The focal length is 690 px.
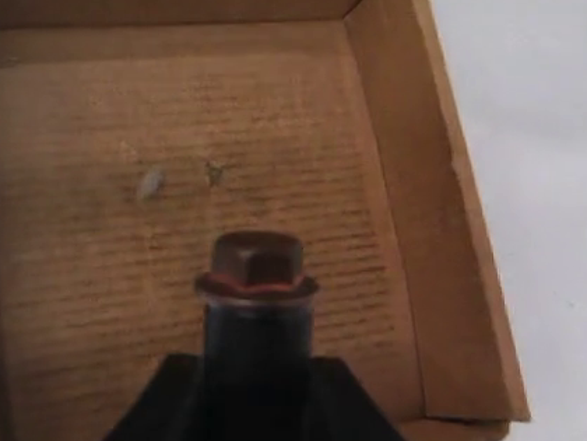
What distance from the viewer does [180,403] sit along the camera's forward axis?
95 millimetres

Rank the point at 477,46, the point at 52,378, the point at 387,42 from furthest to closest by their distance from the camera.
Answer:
the point at 477,46, the point at 387,42, the point at 52,378

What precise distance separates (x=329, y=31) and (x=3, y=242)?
13.1 cm

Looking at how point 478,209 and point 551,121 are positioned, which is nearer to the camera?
point 478,209

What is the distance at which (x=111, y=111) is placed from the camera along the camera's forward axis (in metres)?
0.217

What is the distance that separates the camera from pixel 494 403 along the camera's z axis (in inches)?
7.70

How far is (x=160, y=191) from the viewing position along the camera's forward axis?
21.6 cm

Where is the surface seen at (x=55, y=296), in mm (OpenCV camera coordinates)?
(-70, 22, 199)

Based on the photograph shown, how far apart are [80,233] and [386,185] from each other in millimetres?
102

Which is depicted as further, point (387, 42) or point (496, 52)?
point (496, 52)

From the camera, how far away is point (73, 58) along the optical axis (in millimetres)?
217

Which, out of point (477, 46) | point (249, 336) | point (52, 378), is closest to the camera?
point (249, 336)

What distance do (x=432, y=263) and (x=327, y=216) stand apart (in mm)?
39

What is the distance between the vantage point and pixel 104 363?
0.654 ft

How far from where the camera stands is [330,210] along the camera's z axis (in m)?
0.232

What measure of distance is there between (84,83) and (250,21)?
61mm

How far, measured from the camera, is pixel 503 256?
250 mm

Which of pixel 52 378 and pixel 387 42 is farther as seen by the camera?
pixel 387 42

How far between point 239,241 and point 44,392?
117 millimetres

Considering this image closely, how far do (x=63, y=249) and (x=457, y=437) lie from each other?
12.6 cm

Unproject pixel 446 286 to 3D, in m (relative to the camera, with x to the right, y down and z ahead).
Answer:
(0.045, 0.019, 0.207)

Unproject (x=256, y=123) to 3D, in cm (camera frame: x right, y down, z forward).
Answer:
(-1.2, -3.2, 23.1)

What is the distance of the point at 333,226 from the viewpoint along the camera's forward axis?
23.1cm
